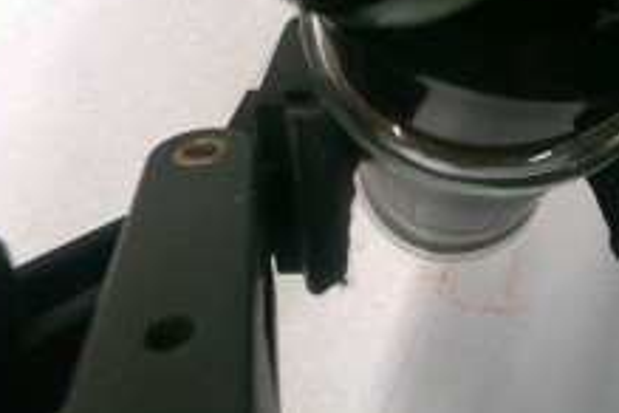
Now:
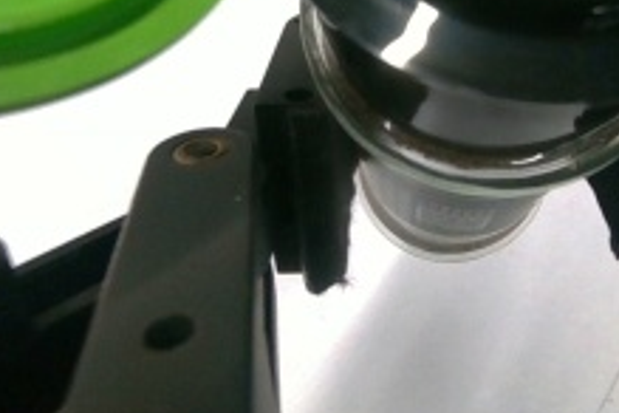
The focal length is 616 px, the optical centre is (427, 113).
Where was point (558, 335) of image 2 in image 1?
[183, 89]
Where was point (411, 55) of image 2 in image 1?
moved
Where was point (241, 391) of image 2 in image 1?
on the gripper
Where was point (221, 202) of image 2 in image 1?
on the gripper
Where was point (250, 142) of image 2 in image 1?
on the gripper
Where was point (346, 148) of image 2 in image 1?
on the gripper
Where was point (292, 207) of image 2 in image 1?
on the gripper
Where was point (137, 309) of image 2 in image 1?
on the gripper
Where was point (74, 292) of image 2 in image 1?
on the gripper
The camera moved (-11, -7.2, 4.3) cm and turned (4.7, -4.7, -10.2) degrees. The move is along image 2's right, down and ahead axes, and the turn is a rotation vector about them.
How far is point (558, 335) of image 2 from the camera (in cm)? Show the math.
Match in image 1: (183, 89)
Lens distortion: small
With the camera's turn undone = (183, 89) rotated by (-4.7, 4.7, 10.2) degrees = (243, 102)
Parallax in x = 243 − 558 = -315 px
Pixels from centre = 243 − 427 = -184 px
Depth = (focal length × move right − pixels from centre × move ahead) / parallax = (616 × (-11) − (-184) × 4.3) / (-315) = (-6776 − (-791.2)) / (-315) = -5984.8 / (-315) = 19.0 cm
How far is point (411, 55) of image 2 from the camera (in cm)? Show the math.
Match in image 1: it moved, so can't triangulate
Depth by eye ≈ 5.5 cm
